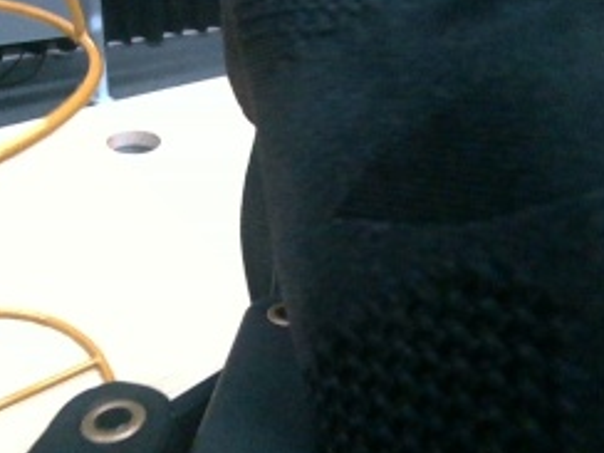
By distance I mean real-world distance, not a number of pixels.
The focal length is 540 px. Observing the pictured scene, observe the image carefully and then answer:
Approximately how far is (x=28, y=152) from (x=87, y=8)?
139.0 cm

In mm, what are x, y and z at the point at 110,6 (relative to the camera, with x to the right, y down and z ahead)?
(-765, -880, 2100)

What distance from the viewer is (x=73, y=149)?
0.468 metres

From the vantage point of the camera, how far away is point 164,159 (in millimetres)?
474

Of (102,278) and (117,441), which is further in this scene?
(102,278)

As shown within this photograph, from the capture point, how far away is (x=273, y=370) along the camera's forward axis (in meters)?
0.074

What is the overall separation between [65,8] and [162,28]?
2.363 ft

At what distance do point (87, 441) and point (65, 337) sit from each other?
268 millimetres

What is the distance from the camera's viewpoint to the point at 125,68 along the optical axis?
6.854 ft

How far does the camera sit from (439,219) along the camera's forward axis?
60mm

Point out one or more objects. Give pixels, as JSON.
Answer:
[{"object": "knit fabric", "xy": [548, 221]}]

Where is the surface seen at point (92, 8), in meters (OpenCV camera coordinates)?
(-0.650, -0.678, 1.635)

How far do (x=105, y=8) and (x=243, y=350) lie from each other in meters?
2.348

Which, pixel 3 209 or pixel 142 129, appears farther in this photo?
pixel 142 129

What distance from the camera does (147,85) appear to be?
6.489 ft

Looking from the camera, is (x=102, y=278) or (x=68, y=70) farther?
(x=68, y=70)

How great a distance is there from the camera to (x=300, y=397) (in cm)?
7.0

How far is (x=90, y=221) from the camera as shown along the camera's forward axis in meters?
0.393
